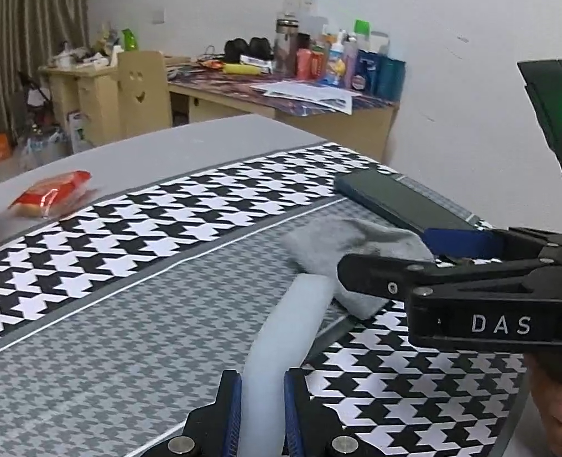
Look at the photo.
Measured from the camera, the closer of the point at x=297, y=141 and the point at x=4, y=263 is the point at x=4, y=263.
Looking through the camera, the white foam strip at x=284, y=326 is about 136 mm away.
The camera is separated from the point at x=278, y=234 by 275 mm.
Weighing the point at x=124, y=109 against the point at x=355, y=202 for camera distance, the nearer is the point at x=355, y=202.
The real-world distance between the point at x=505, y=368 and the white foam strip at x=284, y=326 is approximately 170 mm.
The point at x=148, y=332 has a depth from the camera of 178 mm.
